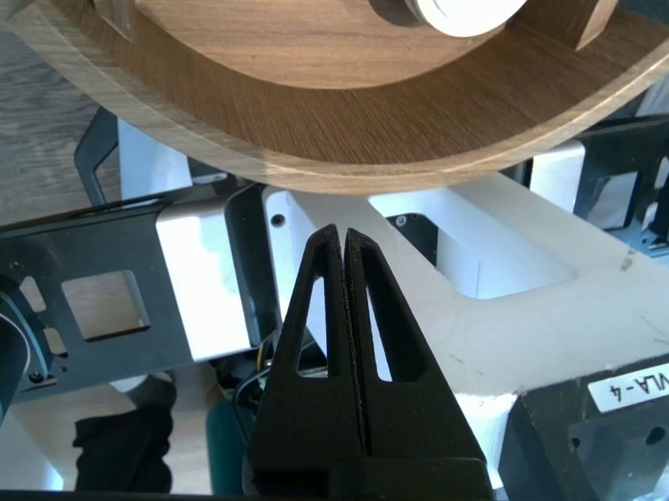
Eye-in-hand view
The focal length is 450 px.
Operator: What's the depth to the spot at (x=568, y=223) in centimetres? Answer in a sentence.
Robot: Looking through the camera, the spot at (x=568, y=223) is about 27.0 centimetres away.
Operator: which is deeper the spot at (x=266, y=189) or the spot at (x=570, y=121)
Answer in a sentence.
Robot: Of the spot at (x=266, y=189) and the spot at (x=570, y=121), the one with the larger depth is the spot at (x=266, y=189).
Operator: Is the distance from the camera to the spot at (x=331, y=62) smaller than the distance from the camera to the spot at (x=664, y=111)?
Robot: yep
Operator: I'm checking: the spot at (x=278, y=52) further than 48 centimetres from the camera?
Robot: nope
